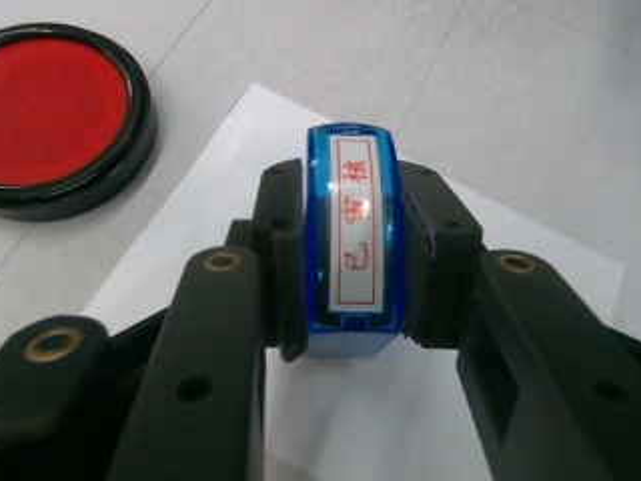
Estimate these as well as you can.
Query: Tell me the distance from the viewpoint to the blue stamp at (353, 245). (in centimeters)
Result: 8.6
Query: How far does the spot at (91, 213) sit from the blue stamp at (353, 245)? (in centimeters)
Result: 9.6
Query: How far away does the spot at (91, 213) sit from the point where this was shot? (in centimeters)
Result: 13.8
